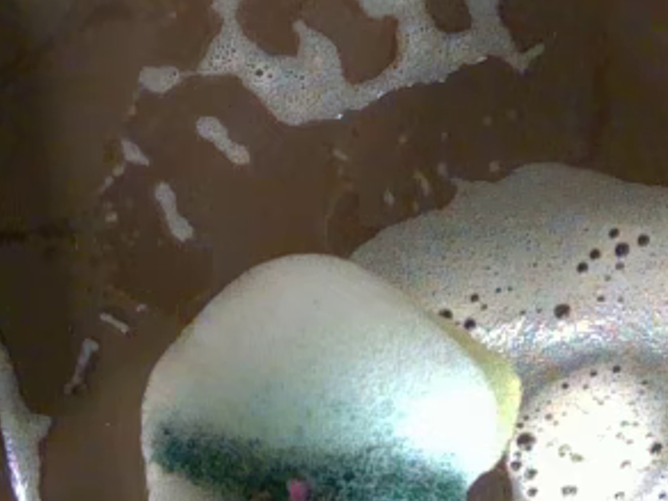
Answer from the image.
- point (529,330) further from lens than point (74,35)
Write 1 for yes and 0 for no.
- 1
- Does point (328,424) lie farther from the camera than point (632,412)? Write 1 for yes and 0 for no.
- 0
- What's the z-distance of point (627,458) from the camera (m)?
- About 0.18 metres.
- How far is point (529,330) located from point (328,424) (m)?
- About 0.09 metres.
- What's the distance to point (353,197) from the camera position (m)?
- About 0.15 metres.
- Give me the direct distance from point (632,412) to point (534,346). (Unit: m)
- About 0.03 metres.
